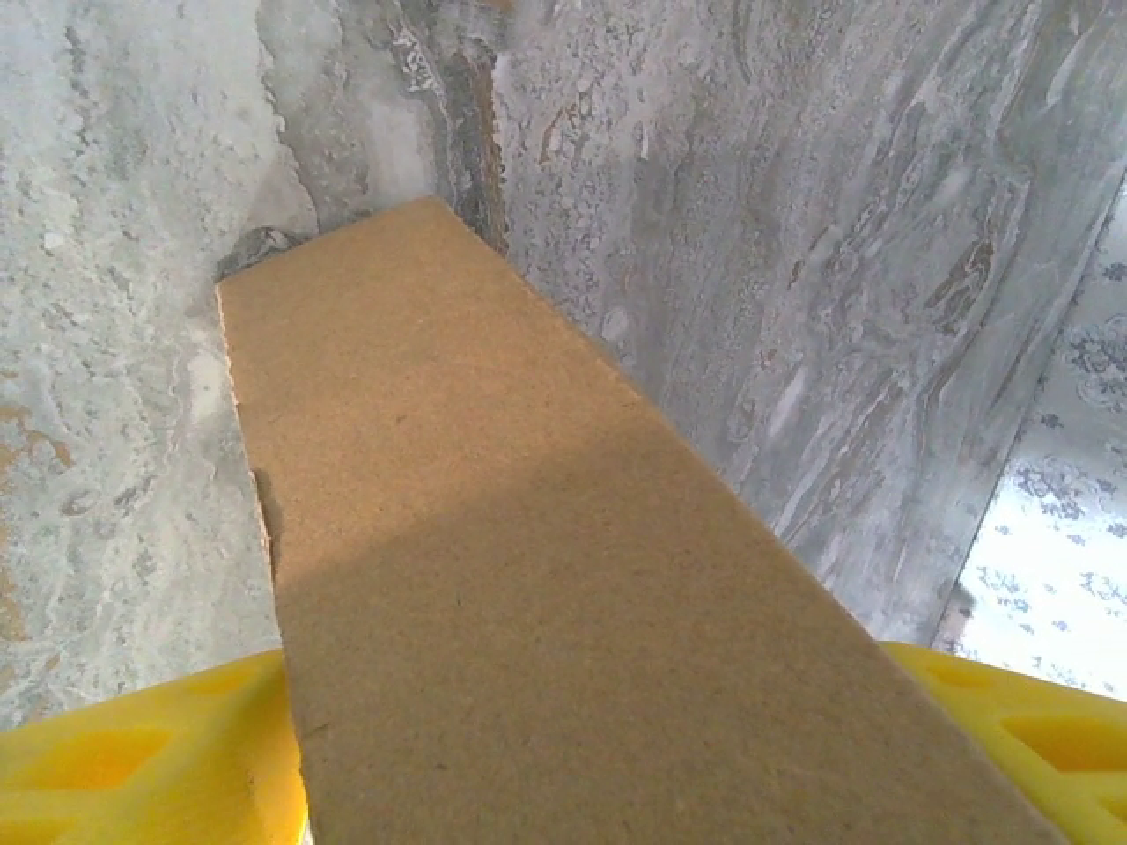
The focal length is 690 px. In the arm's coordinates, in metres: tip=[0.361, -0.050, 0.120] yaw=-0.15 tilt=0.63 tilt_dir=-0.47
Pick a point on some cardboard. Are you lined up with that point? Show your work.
Cardboard: pixel (550, 641)
Spot straight below the gripper: (324, 349)
Offset right in the image ≈ -0.009 m, after correcting for the viewing angle (in raw pixels, the point is right of the landing spot)
Offset up in the image ≈ 0.027 m, after correcting for the viewing angle (in raw pixels, the point is below the landing spot)
Image right, in the arm's axes = (cos(yaw), sin(yaw)) = (cos(-0.15), sin(-0.15)) = (0.989, -0.149)
Image up, in the arm's axes = (-sin(yaw), cos(yaw)) = (0.149, 0.989)
Move = offset right × image right + offset up × image up = -0.009 × (0.989, -0.149) + 0.027 × (0.149, 0.989) = (-0.005, 0.028) m
Target = tip + move = (0.361, -0.050) + (-0.005, 0.028) = (0.356, -0.022) m
Distance to move = √((-0.005)² + 0.028²) = 0.028 m
Lined up (within 0.02 m)? 0.028 ≥ 0.02, so no
